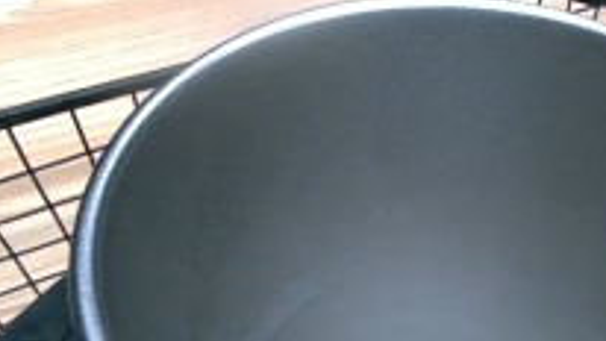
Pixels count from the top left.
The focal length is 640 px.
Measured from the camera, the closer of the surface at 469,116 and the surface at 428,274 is the surface at 469,116.
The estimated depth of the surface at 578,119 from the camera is 91 mm.
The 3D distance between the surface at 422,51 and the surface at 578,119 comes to 25 mm.
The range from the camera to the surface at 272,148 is 95 mm.
